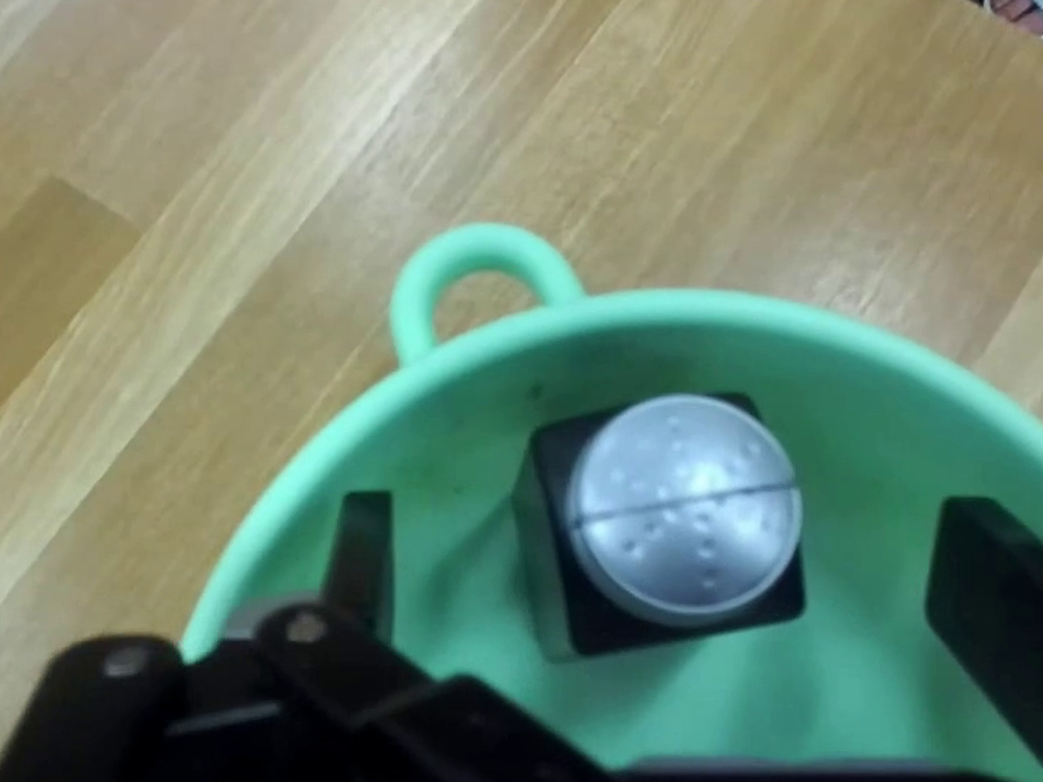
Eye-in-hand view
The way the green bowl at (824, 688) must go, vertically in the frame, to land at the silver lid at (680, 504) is up.
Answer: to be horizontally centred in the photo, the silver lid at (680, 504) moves left.
